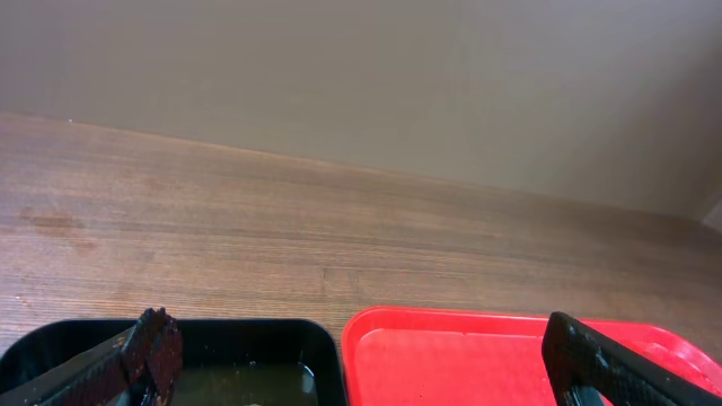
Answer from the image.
| nearest to cam (the smaller black glossy tray at pixel (327, 350)|point (583, 50)) | The smaller black glossy tray at pixel (327, 350) |
| foreground pick, point (97, 382) vs point (524, 162) | Point (97, 382) |
| point (509, 111) depth (from camera) | 639 millimeters |
| point (167, 231) camera distance | 373 millimeters |
| measured depth of point (605, 257) | 574 millimeters |
| measured depth of point (234, 174) | 508 millimeters |
| range point (605, 257) to the smaller black glossy tray at pixel (327, 350) | 517 millimeters |
